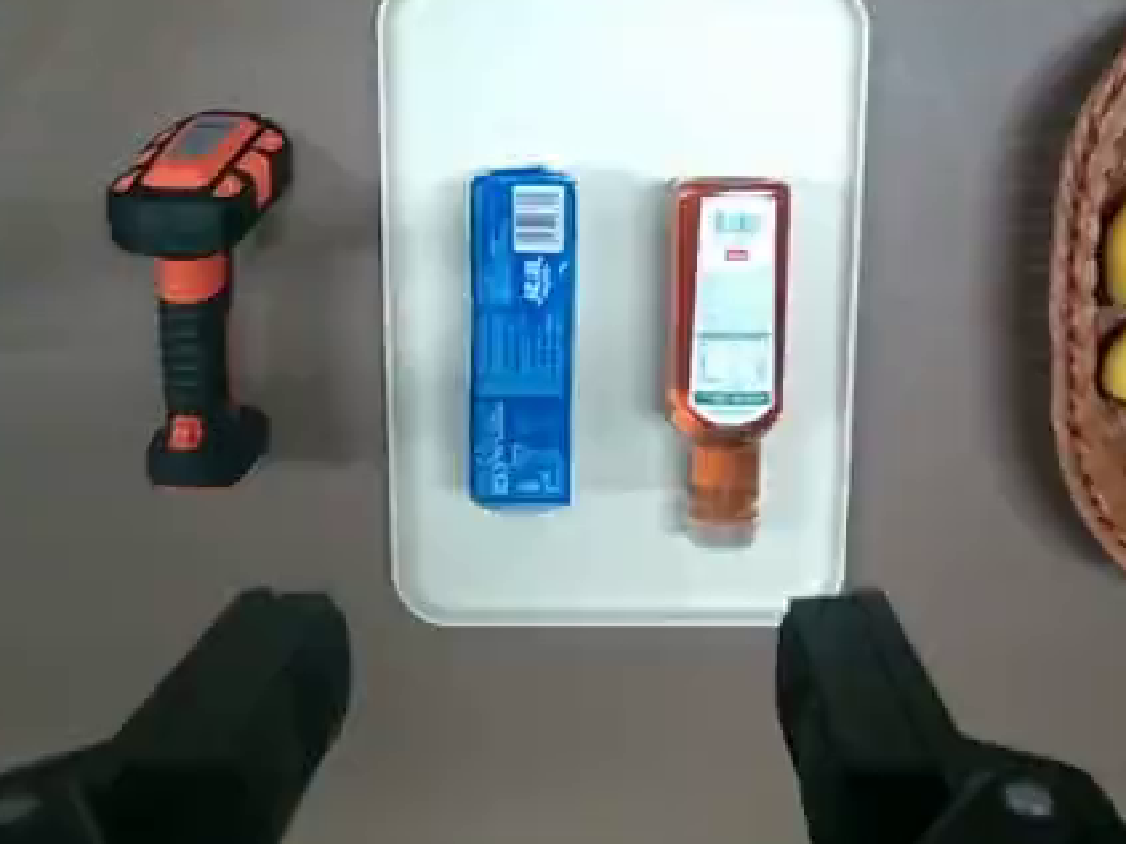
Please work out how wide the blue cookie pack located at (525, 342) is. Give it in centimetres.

Approx. 5.2 centimetres

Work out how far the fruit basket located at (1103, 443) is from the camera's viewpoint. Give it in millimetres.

Approx. 573 millimetres

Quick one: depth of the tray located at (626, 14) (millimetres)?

Approx. 563 millimetres

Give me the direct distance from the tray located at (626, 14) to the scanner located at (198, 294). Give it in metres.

Approx. 0.266 metres

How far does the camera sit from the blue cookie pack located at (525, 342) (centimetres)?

Approx. 53.4 centimetres

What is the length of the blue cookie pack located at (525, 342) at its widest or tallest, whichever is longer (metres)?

Approx. 0.177 metres

